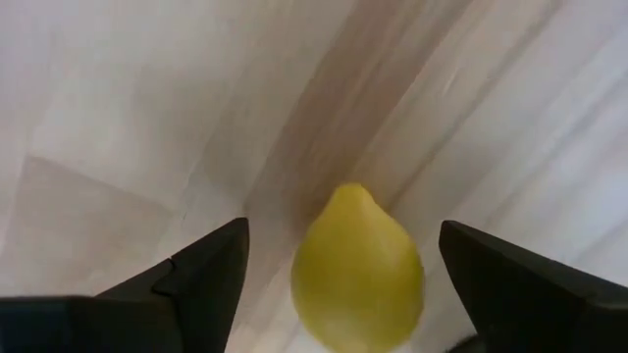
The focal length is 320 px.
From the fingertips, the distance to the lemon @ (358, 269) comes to 1.9 centimetres.
